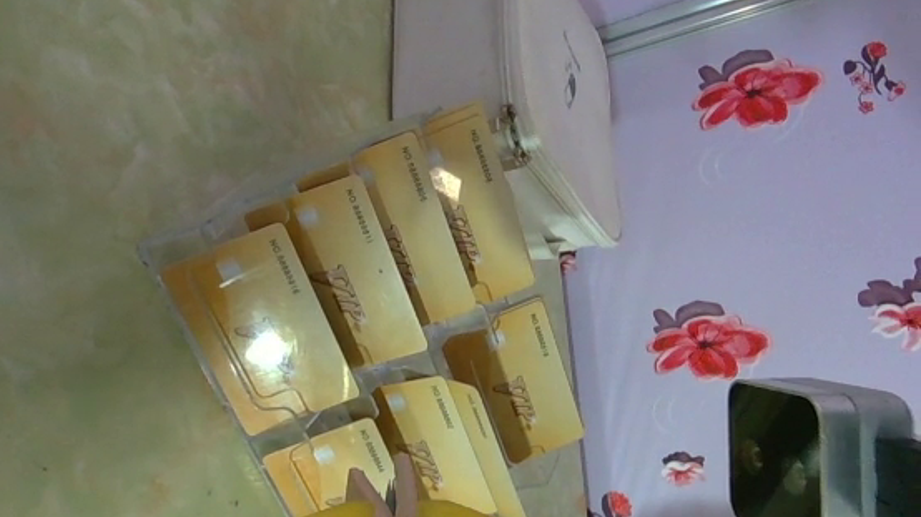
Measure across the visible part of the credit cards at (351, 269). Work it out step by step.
Physical size ≈ 8.5 cm
Opposite edges: (317, 187), (390, 360)
Size in the image = √((390 - 317)² + (360 - 187)²) = 188 px
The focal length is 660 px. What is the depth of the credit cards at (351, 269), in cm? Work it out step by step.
Depth = focal length · physical size / size in the image = 660 · 8.5 / 188 = 29.8 cm
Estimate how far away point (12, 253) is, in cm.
21.7
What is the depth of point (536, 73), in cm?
43.4
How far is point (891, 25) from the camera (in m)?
0.642
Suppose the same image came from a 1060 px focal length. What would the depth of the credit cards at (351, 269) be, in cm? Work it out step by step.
Depth = focal length · physical size / size in the image = 1060 · 8.5 / 188 = 47.9 cm
